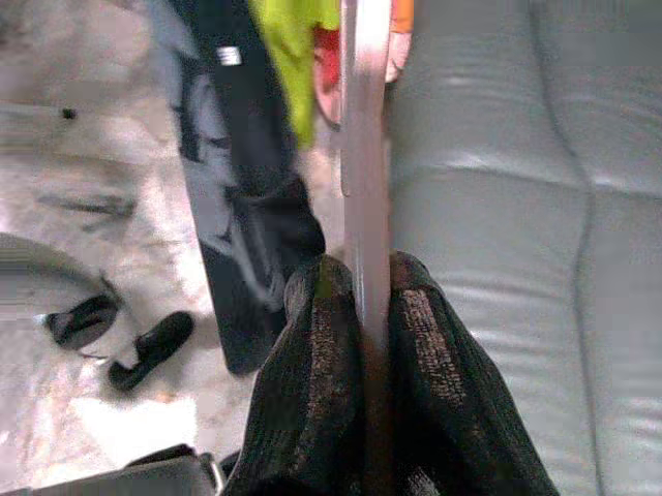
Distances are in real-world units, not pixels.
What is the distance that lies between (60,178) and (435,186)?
94.3cm

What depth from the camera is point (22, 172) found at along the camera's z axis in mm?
1037

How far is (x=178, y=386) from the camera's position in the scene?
2.558 feet

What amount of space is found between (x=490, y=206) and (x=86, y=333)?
0.514 meters

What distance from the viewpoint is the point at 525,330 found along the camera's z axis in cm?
44.0

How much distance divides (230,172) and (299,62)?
47.8 cm

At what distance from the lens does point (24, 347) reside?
83.2cm

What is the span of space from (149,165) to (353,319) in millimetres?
1068

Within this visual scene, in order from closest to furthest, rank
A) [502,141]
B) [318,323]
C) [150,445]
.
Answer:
[318,323]
[502,141]
[150,445]

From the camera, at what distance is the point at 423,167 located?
1.818ft

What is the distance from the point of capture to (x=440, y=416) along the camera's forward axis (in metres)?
0.056

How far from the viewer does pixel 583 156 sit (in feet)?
1.815

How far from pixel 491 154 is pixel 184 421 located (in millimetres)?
682

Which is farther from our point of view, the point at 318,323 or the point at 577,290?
the point at 577,290

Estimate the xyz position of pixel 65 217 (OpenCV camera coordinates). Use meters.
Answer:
(-0.619, -0.060, 0.966)

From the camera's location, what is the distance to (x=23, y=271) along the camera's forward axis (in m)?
0.393

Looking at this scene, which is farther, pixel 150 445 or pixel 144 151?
pixel 144 151

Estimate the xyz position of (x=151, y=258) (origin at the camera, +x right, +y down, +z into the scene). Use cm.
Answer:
(-39.1, 3.5, 90.5)

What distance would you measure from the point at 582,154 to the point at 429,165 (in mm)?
208

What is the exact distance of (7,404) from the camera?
78.3 centimetres

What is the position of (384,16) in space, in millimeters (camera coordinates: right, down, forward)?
(9, -36, 66)

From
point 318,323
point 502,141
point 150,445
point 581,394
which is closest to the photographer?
point 318,323

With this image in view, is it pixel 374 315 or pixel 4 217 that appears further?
pixel 4 217
